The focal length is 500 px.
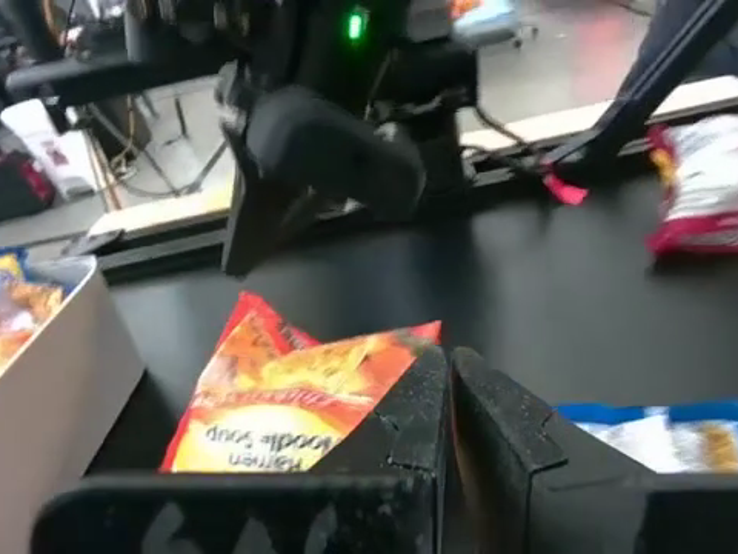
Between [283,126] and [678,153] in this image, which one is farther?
[678,153]

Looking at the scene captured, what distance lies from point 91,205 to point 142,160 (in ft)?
1.670

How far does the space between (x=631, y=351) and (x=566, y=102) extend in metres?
2.875

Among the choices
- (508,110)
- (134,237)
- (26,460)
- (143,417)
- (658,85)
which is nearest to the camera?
(26,460)

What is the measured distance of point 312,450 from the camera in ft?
0.664

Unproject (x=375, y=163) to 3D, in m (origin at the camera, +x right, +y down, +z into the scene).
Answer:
(0.003, -0.039, 0.172)

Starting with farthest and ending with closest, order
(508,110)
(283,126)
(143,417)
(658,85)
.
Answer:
(508,110)
(658,85)
(143,417)
(283,126)

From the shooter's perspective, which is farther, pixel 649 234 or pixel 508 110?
pixel 508 110

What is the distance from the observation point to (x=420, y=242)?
396 mm

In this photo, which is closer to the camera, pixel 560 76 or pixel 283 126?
pixel 283 126

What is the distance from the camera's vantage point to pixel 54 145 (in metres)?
3.500

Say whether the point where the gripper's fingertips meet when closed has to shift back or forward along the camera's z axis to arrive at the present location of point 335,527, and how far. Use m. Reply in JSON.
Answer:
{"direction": "back", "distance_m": 0.072}

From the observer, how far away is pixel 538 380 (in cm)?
25.7

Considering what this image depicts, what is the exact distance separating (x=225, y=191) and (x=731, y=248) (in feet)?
1.574

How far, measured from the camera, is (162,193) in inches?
126.99

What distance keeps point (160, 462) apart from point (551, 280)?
0.256m

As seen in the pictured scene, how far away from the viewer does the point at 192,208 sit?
0.543m

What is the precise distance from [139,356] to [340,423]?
199 mm

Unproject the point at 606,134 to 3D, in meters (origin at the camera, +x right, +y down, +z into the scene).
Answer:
(0.195, -0.117, 0.396)

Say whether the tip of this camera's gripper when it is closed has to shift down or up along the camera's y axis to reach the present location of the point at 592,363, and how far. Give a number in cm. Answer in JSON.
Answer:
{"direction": "down", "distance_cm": 2.6}

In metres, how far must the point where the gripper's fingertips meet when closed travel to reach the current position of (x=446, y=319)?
0.209

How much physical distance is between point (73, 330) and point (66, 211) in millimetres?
3703

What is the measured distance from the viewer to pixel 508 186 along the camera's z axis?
421 mm

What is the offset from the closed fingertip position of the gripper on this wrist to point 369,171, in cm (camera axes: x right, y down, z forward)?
(-1.7, -5.6, 6.4)

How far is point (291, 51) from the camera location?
212 millimetres

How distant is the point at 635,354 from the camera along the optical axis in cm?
25.4

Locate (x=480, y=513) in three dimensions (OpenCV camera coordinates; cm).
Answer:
(1.8, 3.8, 7.9)
